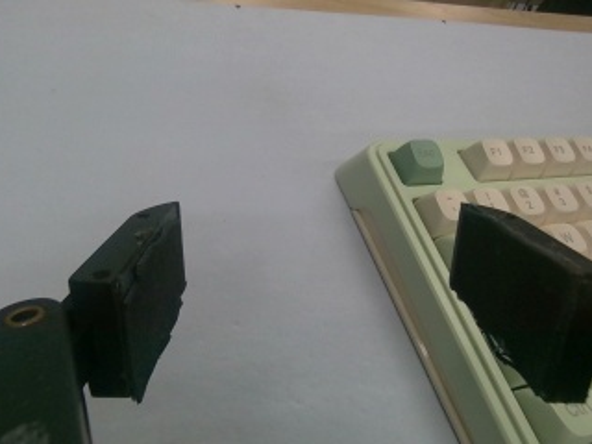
Input: I'm trying to tell which is farther from the camera, the spot at pixel (387, 374) or the spot at pixel (228, 60).
Output: spot at pixel (228, 60)
Input: I'm trying to tell which is farther from the camera, the spot at pixel (80, 322) or the spot at pixel (420, 163).
Output: spot at pixel (420, 163)
Input: I'm trying to tell which is farther from the camera, the spot at pixel (10, 298) or the spot at pixel (509, 134).
Output: spot at pixel (509, 134)
Input: Compute the norm of the vector from the spot at pixel (509, 134) to the spot at pixel (585, 200). I need it in centimetres. A rough figure will do. Just the number.
Output: 11
Input: Measure the spot at pixel (228, 60) to the spot at pixel (80, 322), straight line. I need it in centimetres. A rough figure will do. Just the number.
Output: 24
Input: How far into the scene is the spot at pixel (585, 200), counting from the camera? I need it in centimetres. A rough figure will do. Just the number.
Output: 18
